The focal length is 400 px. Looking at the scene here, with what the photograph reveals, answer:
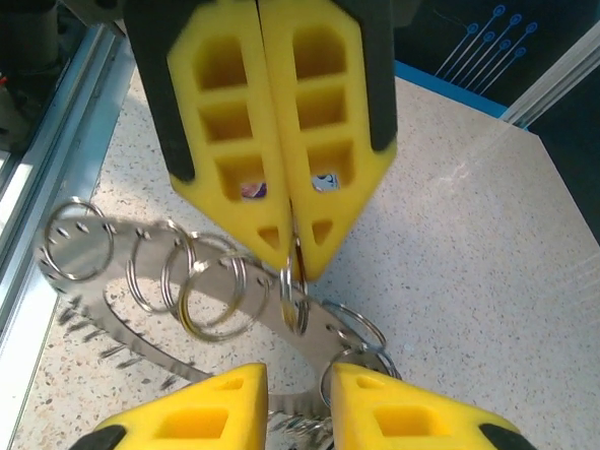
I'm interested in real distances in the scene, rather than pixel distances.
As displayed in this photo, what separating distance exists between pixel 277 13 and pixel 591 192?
756mm

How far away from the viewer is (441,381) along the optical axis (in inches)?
13.77

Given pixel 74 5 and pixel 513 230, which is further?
pixel 513 230

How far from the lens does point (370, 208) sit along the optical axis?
440mm

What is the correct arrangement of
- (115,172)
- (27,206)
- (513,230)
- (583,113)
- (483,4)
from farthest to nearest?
(583,113)
(483,4)
(513,230)
(115,172)
(27,206)

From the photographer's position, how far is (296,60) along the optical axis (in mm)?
87

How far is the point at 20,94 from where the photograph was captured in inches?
12.62

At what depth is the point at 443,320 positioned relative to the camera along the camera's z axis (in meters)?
0.392

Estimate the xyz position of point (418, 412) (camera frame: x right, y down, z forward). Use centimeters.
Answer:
(2.1, 3.4, 7.0)

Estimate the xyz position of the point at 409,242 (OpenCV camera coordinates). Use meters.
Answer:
(0.120, 0.019, 0.437)

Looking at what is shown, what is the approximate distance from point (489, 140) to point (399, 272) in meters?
0.391

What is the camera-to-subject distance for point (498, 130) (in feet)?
2.318

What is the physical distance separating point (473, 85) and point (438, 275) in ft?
1.644

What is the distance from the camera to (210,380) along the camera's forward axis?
0.261 feet

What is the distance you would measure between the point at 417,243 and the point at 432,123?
25.8 cm

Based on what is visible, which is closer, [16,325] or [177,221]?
[16,325]

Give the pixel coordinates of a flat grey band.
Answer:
[117,238]

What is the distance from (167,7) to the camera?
0.078 meters
